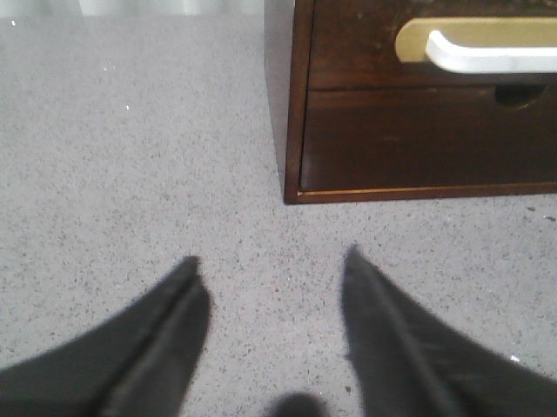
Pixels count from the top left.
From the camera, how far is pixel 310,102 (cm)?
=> 30.8
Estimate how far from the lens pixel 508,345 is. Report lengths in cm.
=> 28.9
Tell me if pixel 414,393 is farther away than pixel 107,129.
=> no
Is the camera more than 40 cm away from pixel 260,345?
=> no
